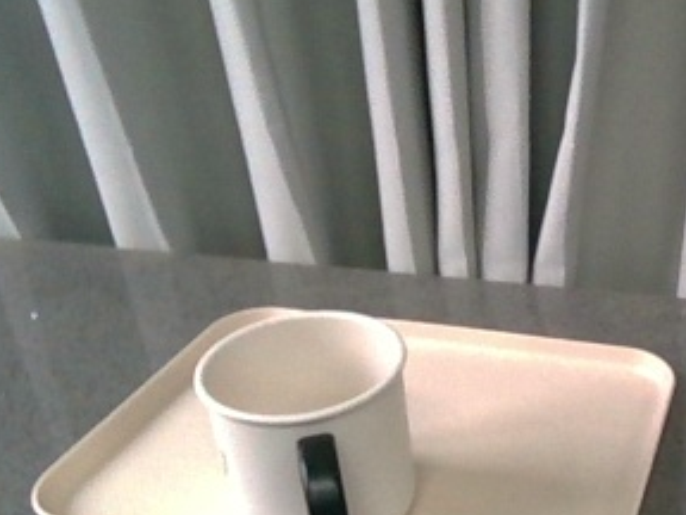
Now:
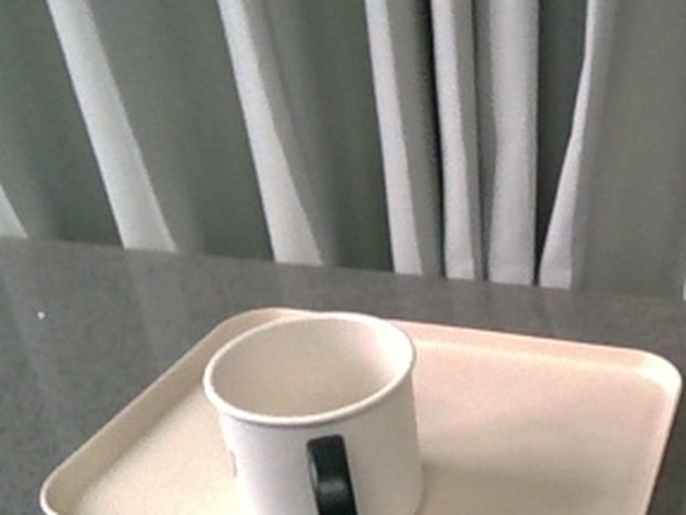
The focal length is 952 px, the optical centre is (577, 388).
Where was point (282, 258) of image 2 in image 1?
[275, 258]
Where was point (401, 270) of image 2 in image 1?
[394, 269]
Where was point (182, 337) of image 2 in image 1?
[174, 336]
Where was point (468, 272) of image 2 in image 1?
[461, 271]
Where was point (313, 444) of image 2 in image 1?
[303, 443]
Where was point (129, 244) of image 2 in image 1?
[122, 244]
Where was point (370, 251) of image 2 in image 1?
[363, 250]
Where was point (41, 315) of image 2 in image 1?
[34, 316]
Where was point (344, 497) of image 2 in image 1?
[334, 495]
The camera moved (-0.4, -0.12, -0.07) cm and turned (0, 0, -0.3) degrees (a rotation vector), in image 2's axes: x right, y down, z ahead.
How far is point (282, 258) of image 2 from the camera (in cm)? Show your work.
Match in image 1: (275, 258)
Lens distortion: small
Corrected for the turn = (275, 258) rotated by (0, 0, 0.3) degrees = (276, 256)
Disparity in x = 276 - 282 = -6 px, too small to triangulate
Depth ≈ 75.6 cm
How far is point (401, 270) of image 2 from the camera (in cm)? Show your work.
Match in image 1: (394, 269)
Lens distortion: small
Corrected for the turn = (394, 269) rotated by (0, 0, 0.3) degrees = (395, 268)
Disparity in x = 395 - 401 = -6 px, too small to triangulate
Depth ≈ 73.7 cm
